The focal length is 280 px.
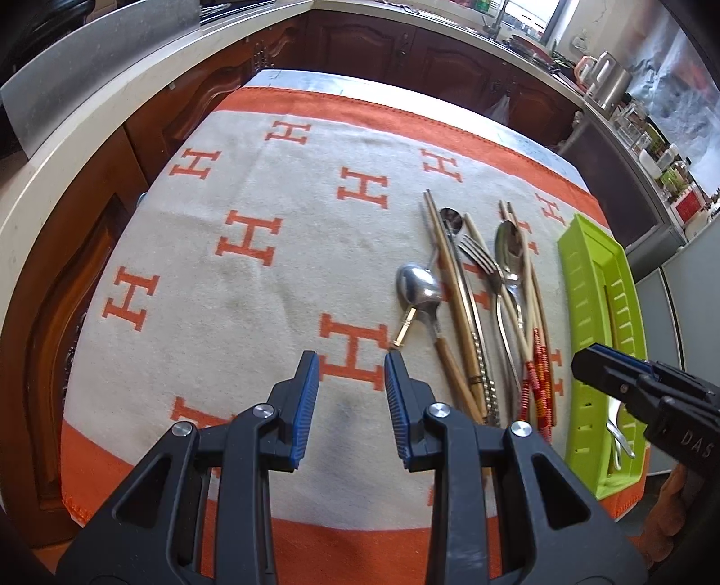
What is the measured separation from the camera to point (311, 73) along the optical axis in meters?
0.37

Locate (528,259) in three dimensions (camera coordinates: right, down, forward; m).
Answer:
(0.167, -0.021, 0.225)

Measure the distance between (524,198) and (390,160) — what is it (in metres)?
0.18

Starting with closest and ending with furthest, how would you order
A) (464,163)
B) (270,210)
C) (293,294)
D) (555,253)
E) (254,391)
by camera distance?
(254,391), (293,294), (270,210), (555,253), (464,163)

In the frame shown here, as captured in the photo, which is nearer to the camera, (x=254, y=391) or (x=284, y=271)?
(x=254, y=391)

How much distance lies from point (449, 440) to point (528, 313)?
18.8cm

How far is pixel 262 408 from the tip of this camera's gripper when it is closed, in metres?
0.06

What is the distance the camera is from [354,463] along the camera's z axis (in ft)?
0.47

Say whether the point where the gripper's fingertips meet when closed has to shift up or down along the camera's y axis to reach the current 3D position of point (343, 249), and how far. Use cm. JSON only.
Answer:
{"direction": "up", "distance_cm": 5.9}

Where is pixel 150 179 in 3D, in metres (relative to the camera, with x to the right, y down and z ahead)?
(-0.264, -0.134, 0.272)

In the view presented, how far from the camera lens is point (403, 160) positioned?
275 millimetres

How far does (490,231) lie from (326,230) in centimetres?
16.2

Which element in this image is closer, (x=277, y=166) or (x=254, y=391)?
(x=254, y=391)

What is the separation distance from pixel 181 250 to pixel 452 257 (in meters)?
0.22

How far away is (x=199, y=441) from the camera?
0.213ft

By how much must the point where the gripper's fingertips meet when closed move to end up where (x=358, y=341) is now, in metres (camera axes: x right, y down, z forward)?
(0.004, 0.004, 0.049)

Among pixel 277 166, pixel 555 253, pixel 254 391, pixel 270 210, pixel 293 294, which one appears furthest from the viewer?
pixel 555 253

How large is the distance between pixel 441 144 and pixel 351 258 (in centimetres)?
21.8

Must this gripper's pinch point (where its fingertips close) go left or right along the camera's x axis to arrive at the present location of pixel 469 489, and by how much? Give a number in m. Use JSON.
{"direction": "right", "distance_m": 0.028}

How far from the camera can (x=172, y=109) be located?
256 mm

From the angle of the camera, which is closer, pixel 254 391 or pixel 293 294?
pixel 254 391

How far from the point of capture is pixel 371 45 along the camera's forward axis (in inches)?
26.61

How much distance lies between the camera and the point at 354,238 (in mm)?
216

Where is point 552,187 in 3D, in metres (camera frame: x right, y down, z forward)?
(0.311, -0.147, 0.330)

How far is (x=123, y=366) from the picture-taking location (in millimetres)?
138

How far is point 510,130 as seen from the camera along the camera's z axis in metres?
0.41

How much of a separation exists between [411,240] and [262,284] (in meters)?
0.12
